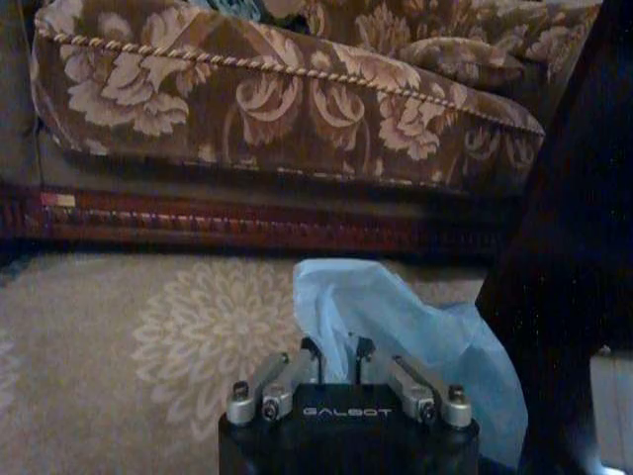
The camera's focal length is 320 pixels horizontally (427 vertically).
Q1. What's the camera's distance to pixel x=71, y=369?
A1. 58.4 centimeters

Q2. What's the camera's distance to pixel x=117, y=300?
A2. 71.9 centimeters

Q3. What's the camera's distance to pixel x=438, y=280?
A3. 112.8 centimeters

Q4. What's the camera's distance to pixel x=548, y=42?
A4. 107.5 centimeters

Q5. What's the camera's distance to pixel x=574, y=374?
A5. 53.9 centimeters

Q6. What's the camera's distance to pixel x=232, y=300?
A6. 81.3 centimeters

